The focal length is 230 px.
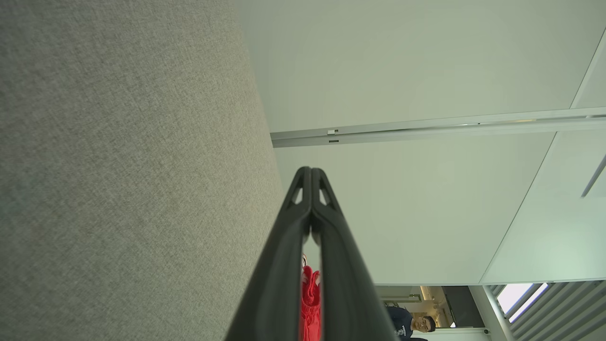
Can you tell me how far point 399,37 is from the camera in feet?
1.765

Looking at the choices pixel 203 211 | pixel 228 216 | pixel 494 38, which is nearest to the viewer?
pixel 203 211

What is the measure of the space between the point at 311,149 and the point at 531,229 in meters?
0.969

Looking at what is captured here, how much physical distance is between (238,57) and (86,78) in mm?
221

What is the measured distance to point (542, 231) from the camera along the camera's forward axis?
911mm

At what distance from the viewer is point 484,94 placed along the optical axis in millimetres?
605

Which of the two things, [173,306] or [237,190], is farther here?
[237,190]

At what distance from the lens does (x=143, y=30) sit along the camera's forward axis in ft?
0.495

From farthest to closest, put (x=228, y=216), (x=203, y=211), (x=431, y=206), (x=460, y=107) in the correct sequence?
(x=431, y=206) > (x=460, y=107) > (x=228, y=216) > (x=203, y=211)

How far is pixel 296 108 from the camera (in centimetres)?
70.9

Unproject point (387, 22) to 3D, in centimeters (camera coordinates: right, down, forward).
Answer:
(19.1, -32.5, 52.0)

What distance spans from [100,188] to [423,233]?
1113 mm

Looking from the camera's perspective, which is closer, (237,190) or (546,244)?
(237,190)

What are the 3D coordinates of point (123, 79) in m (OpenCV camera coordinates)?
(-0.109, -0.051, 0.135)

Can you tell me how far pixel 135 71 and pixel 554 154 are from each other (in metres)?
1.057

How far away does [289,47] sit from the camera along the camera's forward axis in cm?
58.6

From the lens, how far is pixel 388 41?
1.791 ft

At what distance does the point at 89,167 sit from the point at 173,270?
97 mm

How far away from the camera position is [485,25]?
501 millimetres

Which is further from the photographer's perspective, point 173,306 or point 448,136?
point 448,136

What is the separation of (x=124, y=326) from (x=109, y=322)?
0.012m

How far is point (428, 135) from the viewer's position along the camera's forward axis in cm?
72.0

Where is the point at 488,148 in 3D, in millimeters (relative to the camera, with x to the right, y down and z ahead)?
(588, -51, 722)
